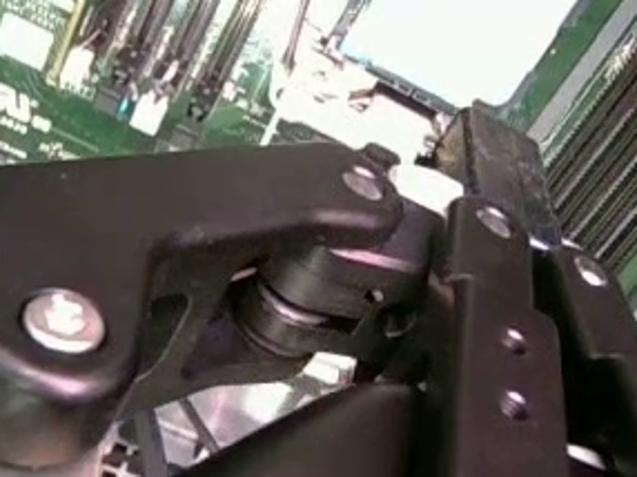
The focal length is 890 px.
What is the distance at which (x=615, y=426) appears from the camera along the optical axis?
0.096m

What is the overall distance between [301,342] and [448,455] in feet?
0.138

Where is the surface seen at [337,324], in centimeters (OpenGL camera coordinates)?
(0.3, -1.1, -11.6)

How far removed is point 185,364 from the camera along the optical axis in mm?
108

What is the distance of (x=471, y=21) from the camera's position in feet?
0.698

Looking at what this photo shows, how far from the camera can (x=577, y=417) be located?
4.15 inches

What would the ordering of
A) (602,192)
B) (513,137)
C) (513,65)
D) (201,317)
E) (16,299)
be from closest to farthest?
(16,299), (201,317), (513,137), (513,65), (602,192)

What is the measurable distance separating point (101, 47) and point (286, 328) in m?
0.137

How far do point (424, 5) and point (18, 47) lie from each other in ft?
0.357

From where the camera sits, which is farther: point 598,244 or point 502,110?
point 598,244

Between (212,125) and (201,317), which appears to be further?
(212,125)

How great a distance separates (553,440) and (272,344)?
0.141 feet

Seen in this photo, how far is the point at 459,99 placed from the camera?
22.5cm

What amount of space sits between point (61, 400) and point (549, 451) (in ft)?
0.141

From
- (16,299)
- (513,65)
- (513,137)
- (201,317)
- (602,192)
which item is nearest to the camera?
(16,299)

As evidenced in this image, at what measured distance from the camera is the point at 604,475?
93mm

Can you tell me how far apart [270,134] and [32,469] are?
0.573 feet

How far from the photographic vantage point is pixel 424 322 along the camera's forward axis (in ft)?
0.344

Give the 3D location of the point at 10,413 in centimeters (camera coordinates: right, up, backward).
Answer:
(-2.4, -1.3, -7.1)

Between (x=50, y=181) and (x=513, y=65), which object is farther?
(x=513, y=65)

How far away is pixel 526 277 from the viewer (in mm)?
112

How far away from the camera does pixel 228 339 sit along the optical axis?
0.373ft

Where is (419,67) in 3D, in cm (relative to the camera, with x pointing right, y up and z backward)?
(2.6, 4.3, -22.2)
